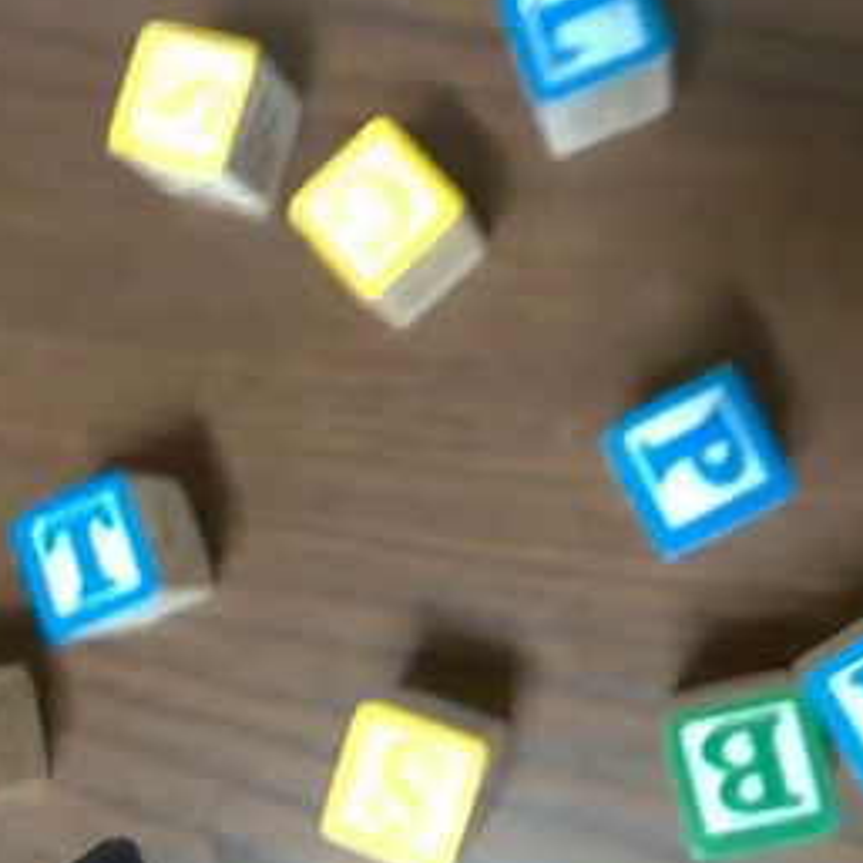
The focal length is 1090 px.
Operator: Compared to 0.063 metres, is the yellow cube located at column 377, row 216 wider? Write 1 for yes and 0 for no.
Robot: 0
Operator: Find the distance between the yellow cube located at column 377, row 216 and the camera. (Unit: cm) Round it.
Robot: Estimated at 24 centimetres.
